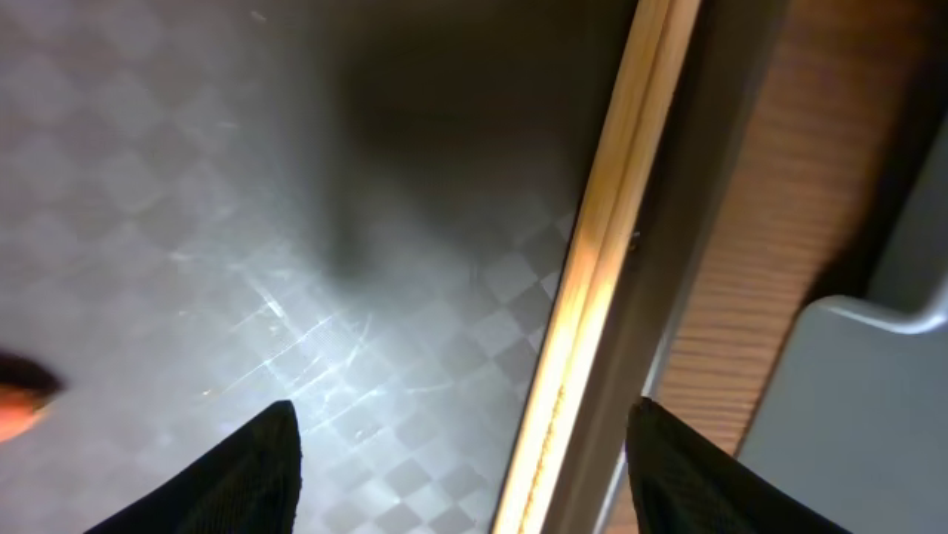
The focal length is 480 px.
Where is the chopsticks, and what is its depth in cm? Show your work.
Pixel: (602, 267)
Endpoints: (567, 258), (620, 273)
Size in pixels = sqrt((620 - 567)**2 + (273 - 258)**2) = 55 px
Actual size ~ 1.5 cm
Depth = focal length * actual size / size in pixels = 480 * 1.5 / 55 = 13.1 cm
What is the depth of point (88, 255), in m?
0.12
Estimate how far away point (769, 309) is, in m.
0.15
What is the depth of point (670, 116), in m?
0.12
